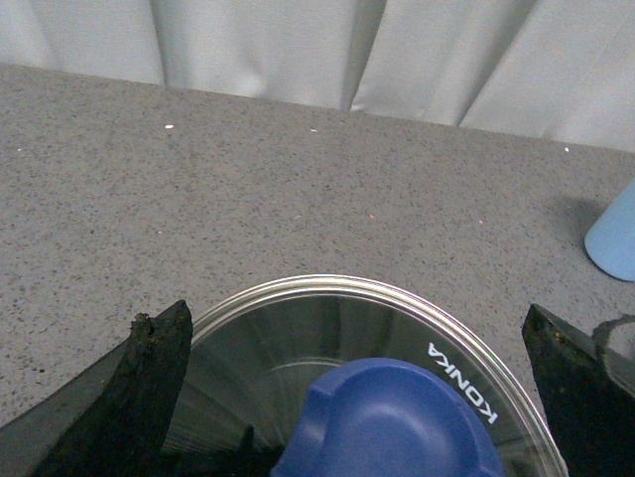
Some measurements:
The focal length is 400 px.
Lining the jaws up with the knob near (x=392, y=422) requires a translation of 10 millimetres to the right and 26 millimetres down.
